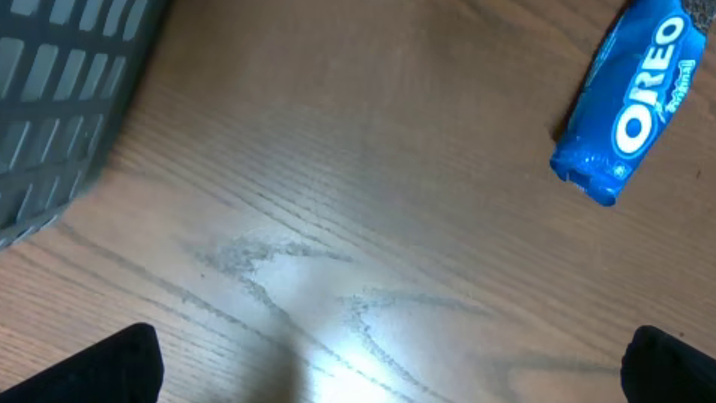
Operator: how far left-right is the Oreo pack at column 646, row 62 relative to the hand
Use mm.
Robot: About 156 mm right, I think.
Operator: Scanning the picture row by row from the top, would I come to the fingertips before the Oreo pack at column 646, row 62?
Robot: No.
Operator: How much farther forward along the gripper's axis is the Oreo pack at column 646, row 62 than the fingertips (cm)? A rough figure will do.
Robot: 22 cm ahead.
